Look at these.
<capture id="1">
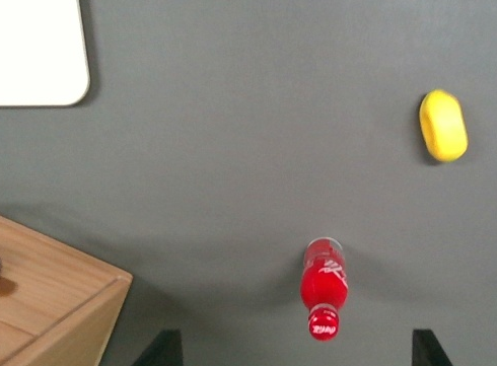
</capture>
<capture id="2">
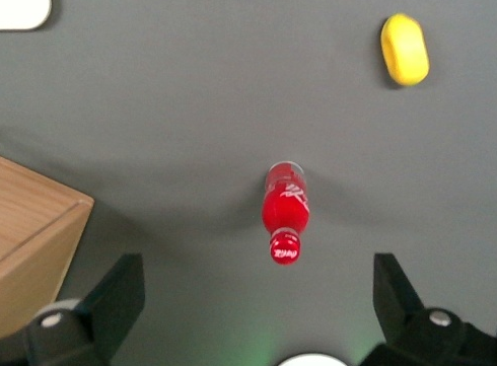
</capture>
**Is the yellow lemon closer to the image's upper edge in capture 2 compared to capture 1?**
yes

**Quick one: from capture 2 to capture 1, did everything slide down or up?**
down

